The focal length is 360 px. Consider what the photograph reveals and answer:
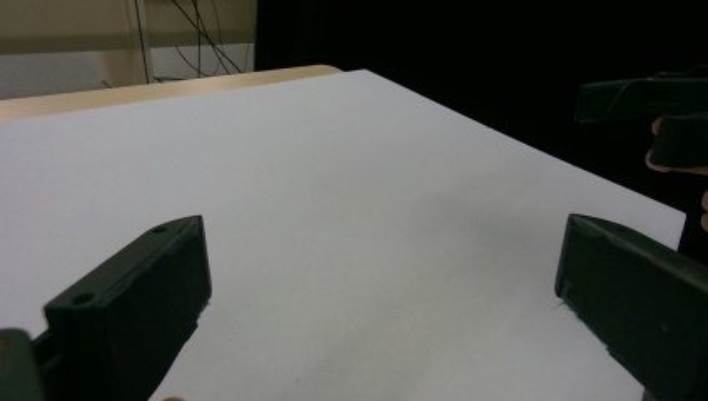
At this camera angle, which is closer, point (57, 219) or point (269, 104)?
point (57, 219)

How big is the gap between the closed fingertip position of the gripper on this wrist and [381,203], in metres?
0.236

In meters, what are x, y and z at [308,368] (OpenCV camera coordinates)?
(-0.024, 0.094, 0.200)

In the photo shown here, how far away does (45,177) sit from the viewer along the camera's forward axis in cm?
27.6

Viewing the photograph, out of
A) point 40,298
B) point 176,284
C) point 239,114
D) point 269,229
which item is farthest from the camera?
point 239,114

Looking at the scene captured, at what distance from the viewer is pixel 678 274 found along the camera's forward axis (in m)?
0.060

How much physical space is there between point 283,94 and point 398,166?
0.216 m

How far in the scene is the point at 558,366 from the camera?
23.6 cm

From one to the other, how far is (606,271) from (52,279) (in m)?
0.266

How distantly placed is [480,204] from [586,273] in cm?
31.9

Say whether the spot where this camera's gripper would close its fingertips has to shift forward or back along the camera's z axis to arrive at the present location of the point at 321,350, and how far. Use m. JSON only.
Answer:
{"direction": "forward", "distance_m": 0.098}

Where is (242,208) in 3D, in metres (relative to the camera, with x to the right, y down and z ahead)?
(-0.090, 0.007, 0.298)

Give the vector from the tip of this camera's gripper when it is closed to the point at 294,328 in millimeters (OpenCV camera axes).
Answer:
(-46, 71, 106)

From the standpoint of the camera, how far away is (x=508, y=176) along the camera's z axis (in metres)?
0.447

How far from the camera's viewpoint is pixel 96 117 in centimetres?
36.2

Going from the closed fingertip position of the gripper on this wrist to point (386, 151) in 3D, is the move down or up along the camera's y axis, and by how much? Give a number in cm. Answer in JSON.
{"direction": "up", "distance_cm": 6.5}

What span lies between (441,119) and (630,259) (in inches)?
20.43

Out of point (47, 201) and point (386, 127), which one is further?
point (386, 127)

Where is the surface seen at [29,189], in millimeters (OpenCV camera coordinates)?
(-236, -7, 262)

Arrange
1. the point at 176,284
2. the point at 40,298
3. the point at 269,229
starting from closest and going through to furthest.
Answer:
the point at 176,284 < the point at 40,298 < the point at 269,229

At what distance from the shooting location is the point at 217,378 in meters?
0.184

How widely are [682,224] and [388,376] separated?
42.9cm

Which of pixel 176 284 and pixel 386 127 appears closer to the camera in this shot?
pixel 176 284

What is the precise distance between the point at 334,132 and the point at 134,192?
0.239m

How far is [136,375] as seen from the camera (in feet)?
0.209

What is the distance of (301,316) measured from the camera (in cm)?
22.6

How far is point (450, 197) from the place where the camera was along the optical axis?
0.382 metres
